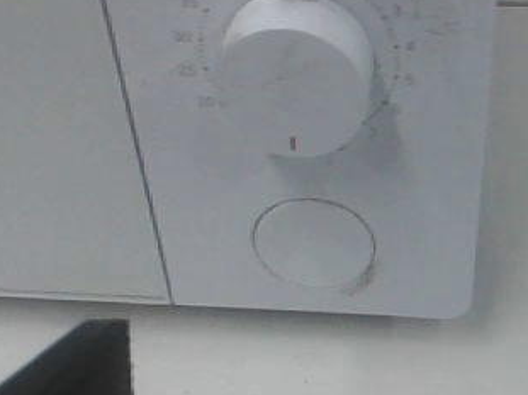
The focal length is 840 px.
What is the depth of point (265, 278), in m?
0.256
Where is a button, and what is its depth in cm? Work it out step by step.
Position in the image: (316, 243)
Endpoints: (253, 231), (374, 256)
Size in pixels = √((374 − 253)² + (256 − 231)²) = 124 px
Actual size ≈ 3.6 cm
Distance = focal length × actual size / size in pixels = 840 × 3.6 / 124 = 24.4 cm
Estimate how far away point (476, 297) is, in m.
0.294
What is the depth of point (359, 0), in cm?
19.8
